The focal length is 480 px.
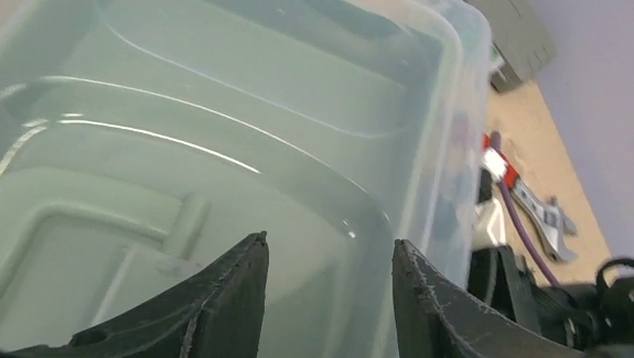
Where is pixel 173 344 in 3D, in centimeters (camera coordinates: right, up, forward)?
(-2.2, -2.5, 7.5)

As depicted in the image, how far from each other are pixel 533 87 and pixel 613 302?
0.41 m

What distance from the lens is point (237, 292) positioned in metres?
0.11

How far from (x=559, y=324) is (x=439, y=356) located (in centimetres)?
23.3

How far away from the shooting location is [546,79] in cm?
66.0

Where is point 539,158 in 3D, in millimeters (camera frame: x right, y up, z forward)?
(278, 27, 589)

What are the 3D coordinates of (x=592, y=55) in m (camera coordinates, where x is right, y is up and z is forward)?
(0.358, 0.161, 0.601)

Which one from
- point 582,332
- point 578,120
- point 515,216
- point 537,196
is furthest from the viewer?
point 578,120

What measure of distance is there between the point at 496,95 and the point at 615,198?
0.732 feet

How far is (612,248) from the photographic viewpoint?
0.64m

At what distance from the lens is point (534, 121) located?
23.77 inches

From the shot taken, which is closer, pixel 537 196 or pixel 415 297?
pixel 415 297

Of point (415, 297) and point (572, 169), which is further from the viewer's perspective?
point (572, 169)

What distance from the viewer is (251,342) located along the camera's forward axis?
0.405ft

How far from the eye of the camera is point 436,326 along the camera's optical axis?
83 mm

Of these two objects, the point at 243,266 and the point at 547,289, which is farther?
the point at 547,289

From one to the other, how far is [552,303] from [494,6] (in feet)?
1.35

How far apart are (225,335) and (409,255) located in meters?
0.05

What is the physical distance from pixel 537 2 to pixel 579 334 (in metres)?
0.53

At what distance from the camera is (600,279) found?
0.991 feet

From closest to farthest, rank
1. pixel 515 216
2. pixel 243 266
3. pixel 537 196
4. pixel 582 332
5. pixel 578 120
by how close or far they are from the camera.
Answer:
pixel 243 266 → pixel 582 332 → pixel 515 216 → pixel 537 196 → pixel 578 120

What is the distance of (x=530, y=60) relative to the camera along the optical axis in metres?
0.58

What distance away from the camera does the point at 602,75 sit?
596mm
